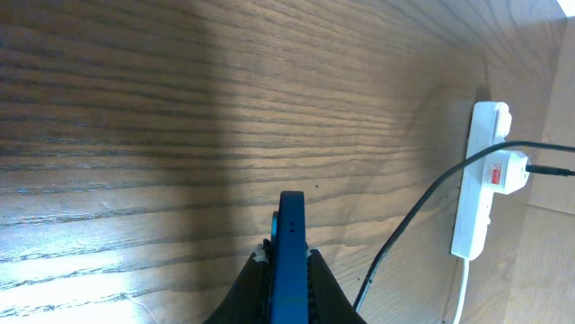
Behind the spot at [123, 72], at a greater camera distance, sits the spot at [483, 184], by 22.7 centimetres.
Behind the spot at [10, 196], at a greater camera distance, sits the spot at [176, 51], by 2.8 centimetres.
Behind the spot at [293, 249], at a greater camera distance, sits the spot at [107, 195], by 4.9 centimetres.
